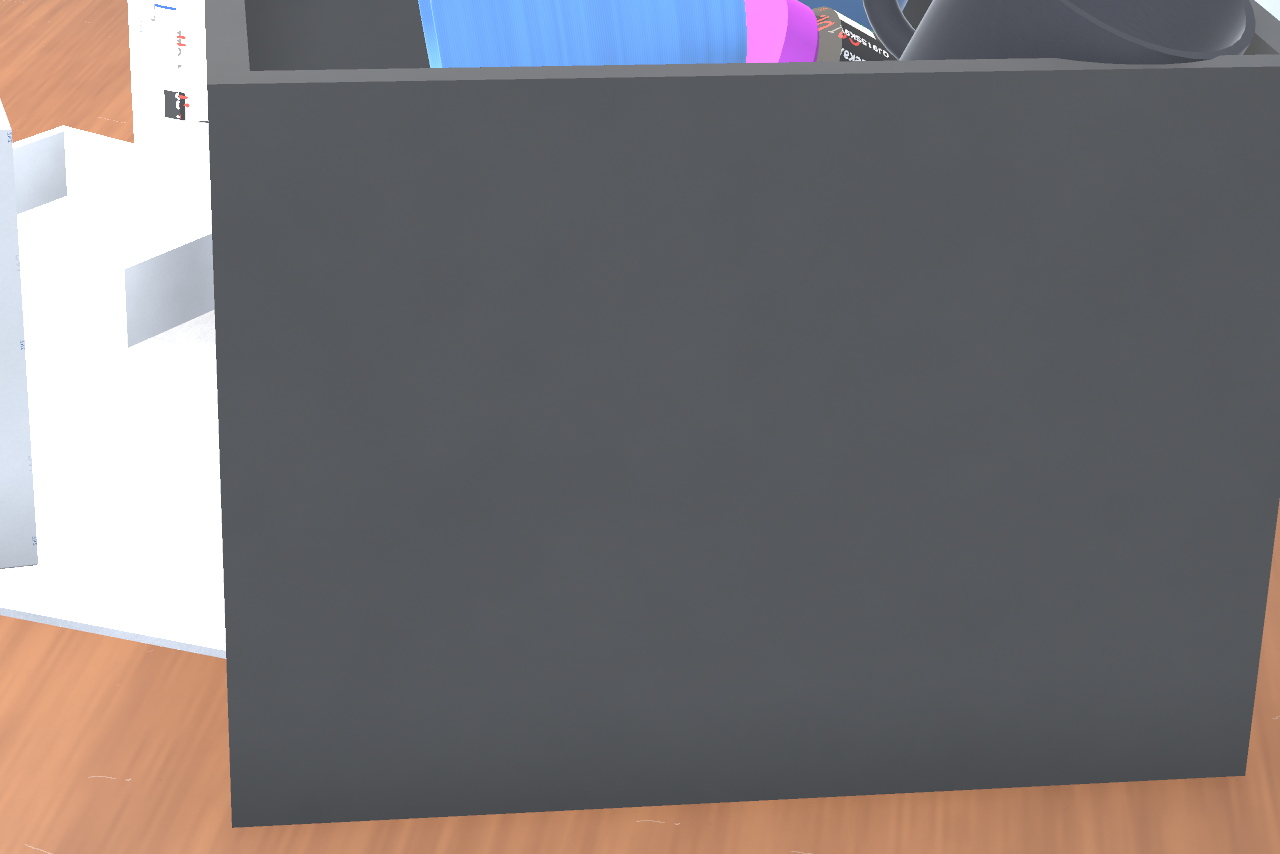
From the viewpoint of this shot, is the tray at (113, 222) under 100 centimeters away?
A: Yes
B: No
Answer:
B
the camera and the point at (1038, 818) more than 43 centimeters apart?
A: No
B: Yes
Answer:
B
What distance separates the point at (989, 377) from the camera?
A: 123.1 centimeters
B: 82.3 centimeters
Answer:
B
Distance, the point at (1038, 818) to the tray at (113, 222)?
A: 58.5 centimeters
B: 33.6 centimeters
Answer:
A
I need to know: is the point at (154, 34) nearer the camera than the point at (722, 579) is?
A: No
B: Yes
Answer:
A
